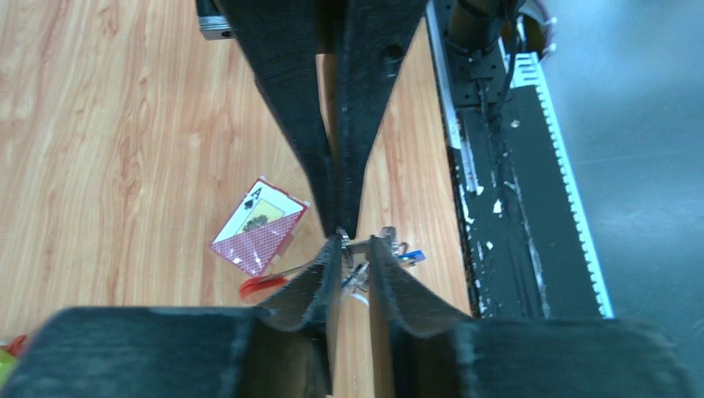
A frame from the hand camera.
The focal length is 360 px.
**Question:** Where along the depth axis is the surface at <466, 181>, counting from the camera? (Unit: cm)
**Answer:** The depth is 40cm.

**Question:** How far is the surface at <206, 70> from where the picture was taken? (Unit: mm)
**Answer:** It's roughly 458mm from the lens.

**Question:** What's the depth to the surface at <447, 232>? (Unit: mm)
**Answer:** The surface at <447, 232> sits about 384mm away.

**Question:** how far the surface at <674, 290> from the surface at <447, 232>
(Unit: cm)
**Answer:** 23cm or so.

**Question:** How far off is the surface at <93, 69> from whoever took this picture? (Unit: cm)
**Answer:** About 46cm.

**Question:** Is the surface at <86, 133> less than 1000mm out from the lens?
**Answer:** yes

